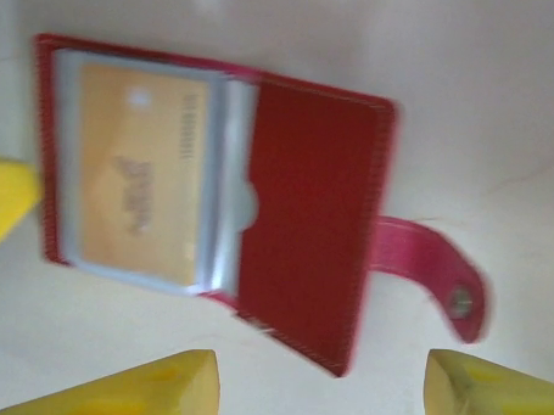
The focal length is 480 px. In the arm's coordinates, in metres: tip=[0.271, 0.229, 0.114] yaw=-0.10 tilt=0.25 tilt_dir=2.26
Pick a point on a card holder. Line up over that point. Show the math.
Card holder: at (289, 233)
Spot straight below the gripper: (365, 225)
Gap right in the image ≈ -0.030 m
Gap up in the image ≈ -0.005 m
Image right, in the arm's axes = (cos(yaw), sin(yaw)) = (cos(-0.10), sin(-0.10)) = (0.995, -0.100)
Image up, in the arm's axes = (-sin(yaw), cos(yaw)) = (0.100, 0.995)
Move = gap right × image right + gap up × image up = -0.030 × (0.995, -0.100) + (-0.005) × (0.100, 0.995) = (-0.030, -0.002) m
Goal = tip + move = (0.271, 0.229) + (-0.030, -0.002) = (0.241, 0.227) m
Length of the move = √((-0.030)² + (-0.002)²) = 0.030 m
Lined up before the move (within 0.02 m)? 0.030 ≥ 0.02, so no
